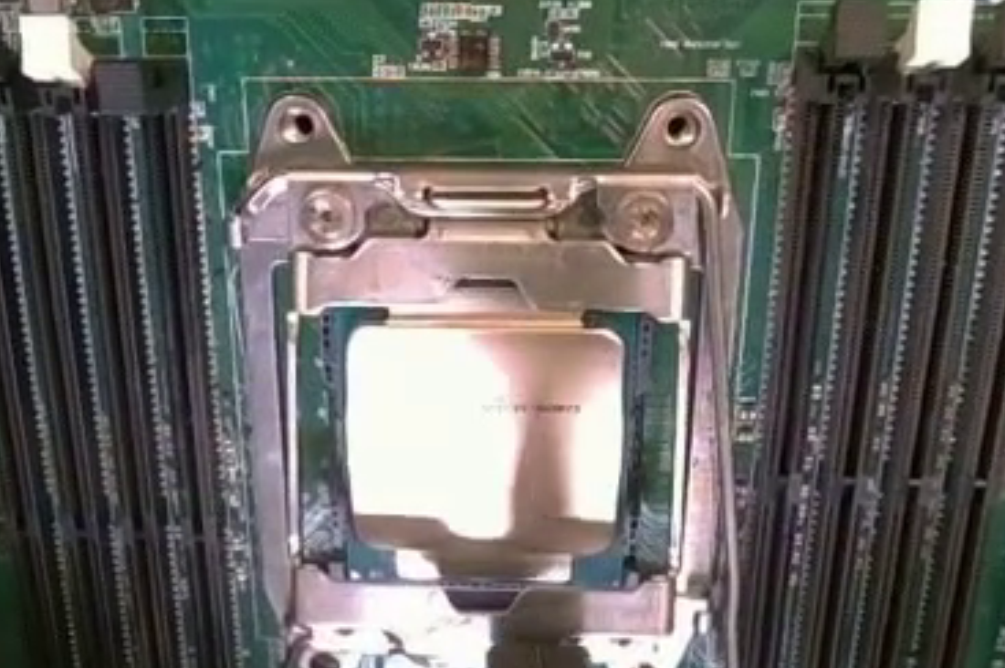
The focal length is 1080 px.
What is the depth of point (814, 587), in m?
0.177
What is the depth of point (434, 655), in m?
0.185
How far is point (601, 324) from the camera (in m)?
0.160
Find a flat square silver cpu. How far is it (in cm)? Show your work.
Location: (488, 420)
Opposite edges: (345, 433), (622, 446)
Apparent size = √((622 − 345)² + (446 − 433)²) = 277 px
True size ≈ 4.3 cm
Depth = focal length × true size ÷ apparent size = 1080 × 4.3 ÷ 277 = 16.8 cm
